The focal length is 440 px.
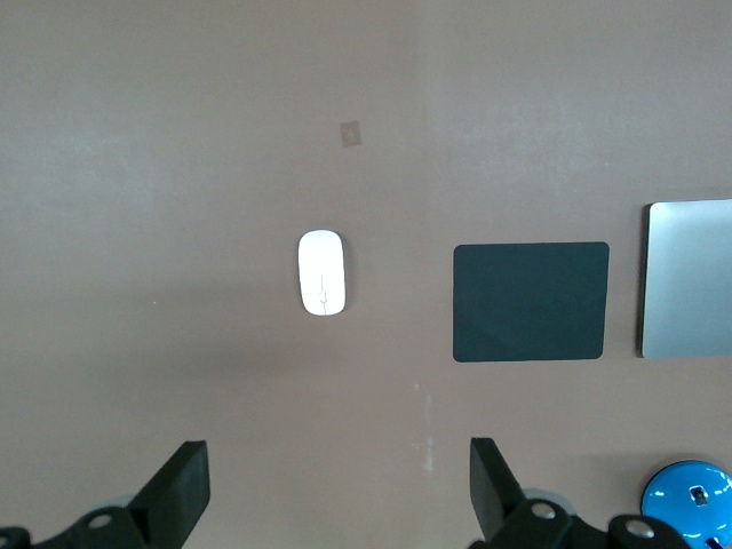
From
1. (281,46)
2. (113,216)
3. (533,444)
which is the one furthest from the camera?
(533,444)

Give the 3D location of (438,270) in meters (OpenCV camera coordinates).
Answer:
(0.092, -0.012, 0.592)

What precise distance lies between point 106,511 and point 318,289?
0.479 meters

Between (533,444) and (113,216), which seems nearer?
(113,216)

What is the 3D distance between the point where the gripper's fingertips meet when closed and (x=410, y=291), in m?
0.440

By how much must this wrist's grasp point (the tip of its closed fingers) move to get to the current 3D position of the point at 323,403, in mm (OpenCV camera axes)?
(-55, 112, 460)

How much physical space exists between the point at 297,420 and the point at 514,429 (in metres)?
0.308

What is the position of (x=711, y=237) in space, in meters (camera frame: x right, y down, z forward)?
(0.448, -0.055, 0.575)

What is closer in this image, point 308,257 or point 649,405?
point 308,257

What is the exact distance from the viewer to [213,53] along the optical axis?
548mm

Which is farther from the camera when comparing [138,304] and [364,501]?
[364,501]

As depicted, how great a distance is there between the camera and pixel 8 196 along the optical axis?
58.0 centimetres

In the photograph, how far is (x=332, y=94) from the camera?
1.824 ft

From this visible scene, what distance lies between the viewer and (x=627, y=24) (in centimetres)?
53.9

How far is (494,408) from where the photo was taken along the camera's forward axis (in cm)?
62.3

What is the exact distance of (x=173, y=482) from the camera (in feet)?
0.406

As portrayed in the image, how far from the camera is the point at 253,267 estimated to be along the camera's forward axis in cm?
59.4

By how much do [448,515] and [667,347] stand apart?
0.390 metres

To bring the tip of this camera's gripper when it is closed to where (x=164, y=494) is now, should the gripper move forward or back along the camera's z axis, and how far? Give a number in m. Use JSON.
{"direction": "back", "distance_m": 0.046}

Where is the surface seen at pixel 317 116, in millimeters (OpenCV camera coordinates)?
(-66, -207, 560)

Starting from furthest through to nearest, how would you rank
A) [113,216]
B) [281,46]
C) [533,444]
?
[533,444]
[113,216]
[281,46]

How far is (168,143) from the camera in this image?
0.568 meters

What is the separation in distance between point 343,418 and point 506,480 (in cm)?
53.3

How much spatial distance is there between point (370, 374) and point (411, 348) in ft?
0.224

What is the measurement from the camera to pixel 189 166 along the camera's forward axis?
0.572 metres

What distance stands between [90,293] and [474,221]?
52.7 centimetres

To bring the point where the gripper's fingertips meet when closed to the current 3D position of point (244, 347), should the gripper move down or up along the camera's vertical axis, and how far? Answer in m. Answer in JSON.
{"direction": "down", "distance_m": 0.031}
